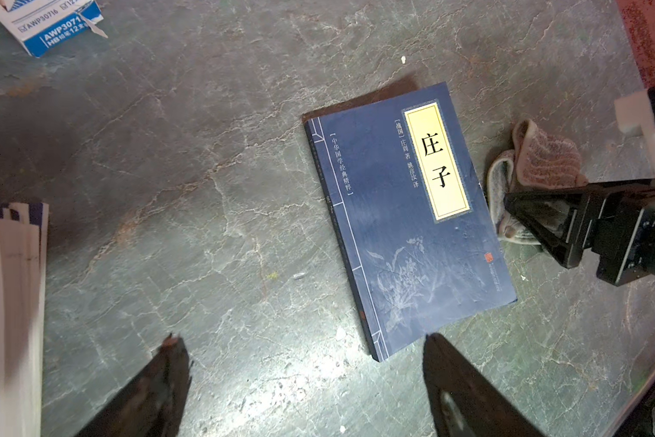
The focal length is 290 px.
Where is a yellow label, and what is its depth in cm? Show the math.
Pixel: (426, 126)
Edges: (418, 107), (453, 215)
Size in pixels = √((453 − 418)² + (215 − 107)²) = 114 px
Physical size ≈ 9.6 cm
Depth = focal length × physical size / size in pixels = 290 × 9.6 / 114 = 24.4 cm
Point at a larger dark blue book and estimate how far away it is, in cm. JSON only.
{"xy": [403, 191], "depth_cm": 25.1}
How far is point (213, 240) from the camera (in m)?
0.204
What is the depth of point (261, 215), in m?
0.218
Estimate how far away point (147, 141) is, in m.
0.197
